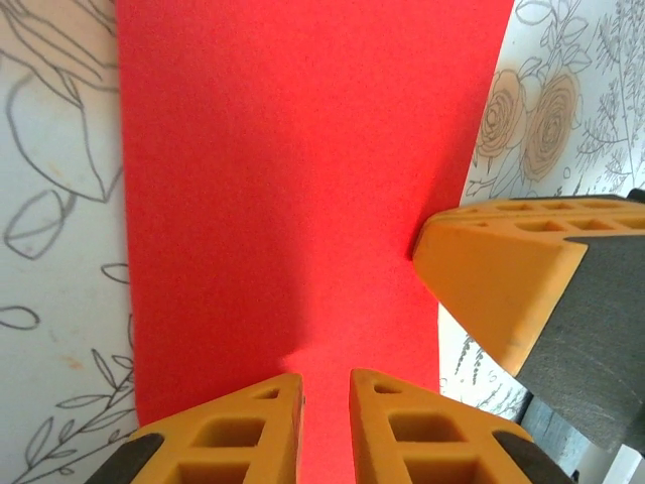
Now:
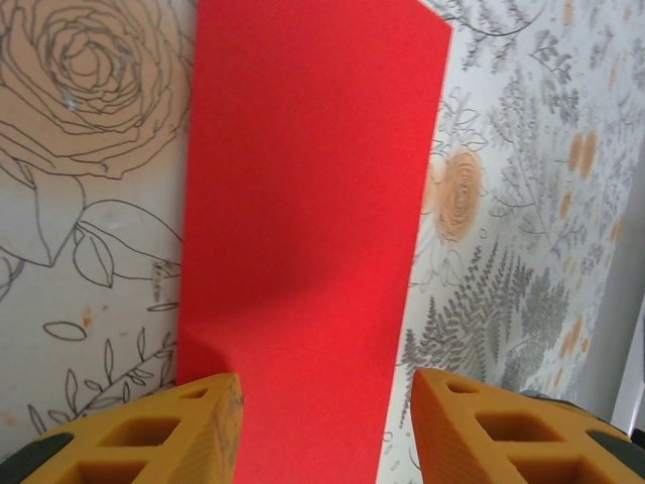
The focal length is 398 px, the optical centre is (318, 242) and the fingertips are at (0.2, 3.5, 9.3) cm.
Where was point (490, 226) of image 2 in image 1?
[575, 164]
